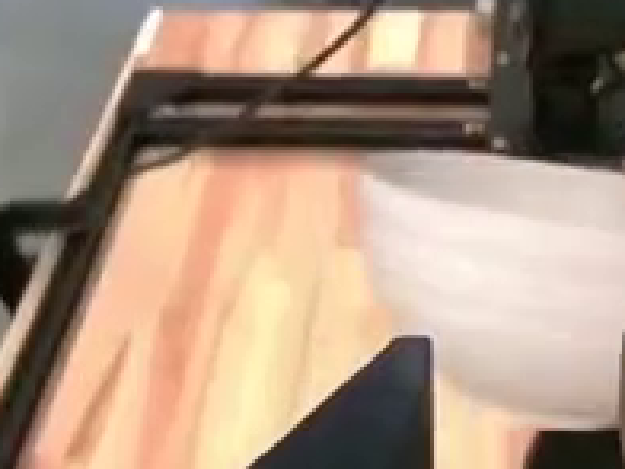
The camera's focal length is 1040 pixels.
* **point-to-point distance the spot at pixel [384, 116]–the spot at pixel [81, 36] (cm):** 177.7
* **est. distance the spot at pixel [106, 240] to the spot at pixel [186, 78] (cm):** 18.1
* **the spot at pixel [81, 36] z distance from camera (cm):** 251.4
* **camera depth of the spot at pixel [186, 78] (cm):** 94.0
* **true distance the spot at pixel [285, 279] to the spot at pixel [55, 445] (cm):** 19.9
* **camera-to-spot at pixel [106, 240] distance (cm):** 84.5
